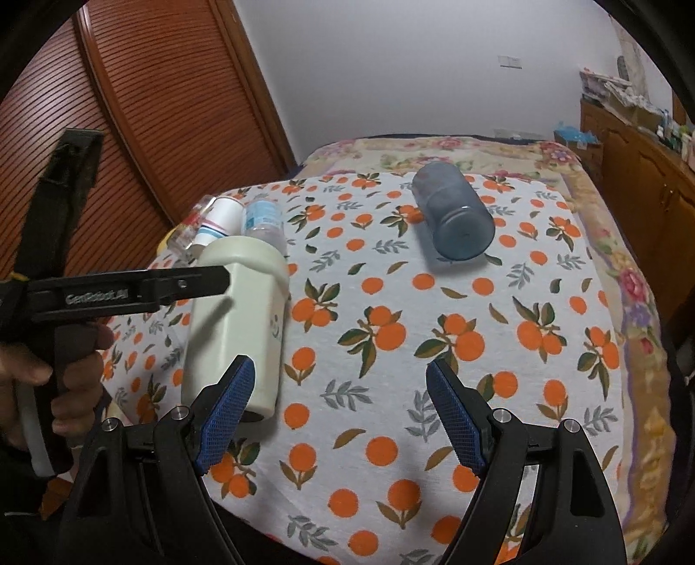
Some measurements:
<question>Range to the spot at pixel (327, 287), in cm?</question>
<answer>26.5 cm.</answer>
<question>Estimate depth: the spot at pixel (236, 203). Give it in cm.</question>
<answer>34.5 cm.</answer>
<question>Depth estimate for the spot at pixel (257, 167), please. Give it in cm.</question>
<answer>117.8 cm.</answer>
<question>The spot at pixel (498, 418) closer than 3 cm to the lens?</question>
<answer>Nope.</answer>
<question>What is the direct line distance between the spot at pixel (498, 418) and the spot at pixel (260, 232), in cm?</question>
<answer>27.2 cm.</answer>
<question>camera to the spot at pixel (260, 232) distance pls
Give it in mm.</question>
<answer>278 mm.</answer>
